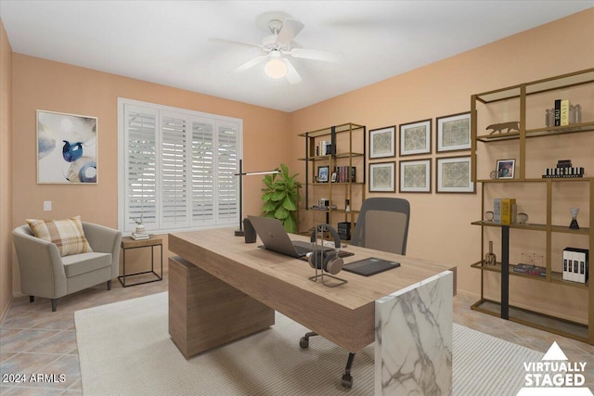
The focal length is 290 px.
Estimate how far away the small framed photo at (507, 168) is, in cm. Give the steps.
Edge pixels: (505, 159), (505, 178)
Real size ≈ 20.2 cm
Size in the image = 178 - 159 = 19 px
Depth = focal length × real size / size in the image = 290 × 20.2 / 19 = 308.3 cm
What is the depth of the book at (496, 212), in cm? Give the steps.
Edge pixels: (497, 198), (497, 223)
Real size ≈ 25.5 cm
Size in the image = 223 - 198 = 25 px
Depth = focal length × real size / size in the image = 290 × 25.5 / 25 = 295.8 cm
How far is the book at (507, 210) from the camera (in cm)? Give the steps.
Edge pixels: (508, 198), (508, 225)
Real size ≈ 26.5 cm
Size in the image = 225 - 198 = 27 px
Depth = focal length × real size / size in the image = 290 × 26.5 / 27 = 284.6 cm
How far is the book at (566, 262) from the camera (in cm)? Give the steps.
Edge pixels: (566, 248), (566, 280)
Real size ≈ 27.8 cm
Size in the image = 280 - 248 = 32 px
Depth = focal length × real size / size in the image = 290 × 27.8 / 32 = 251.9 cm
